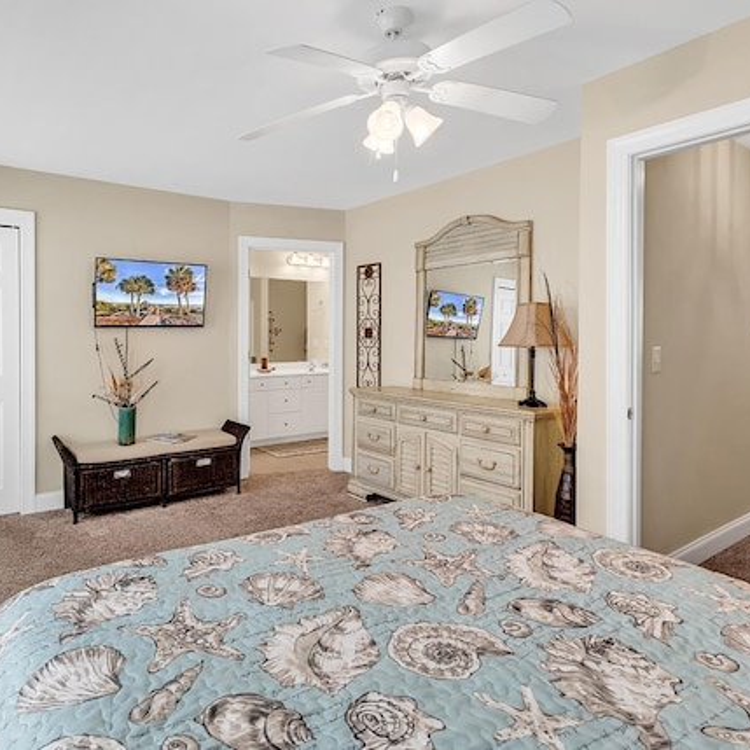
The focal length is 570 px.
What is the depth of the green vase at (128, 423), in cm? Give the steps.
Edges: (126, 406), (126, 445)
Actual size ≈ 29.5 cm
Size in the image = 445 − 406 = 39 px
Distance = focal length × actual size / size in the image = 570 × 29.5 / 39 = 431.2 cm
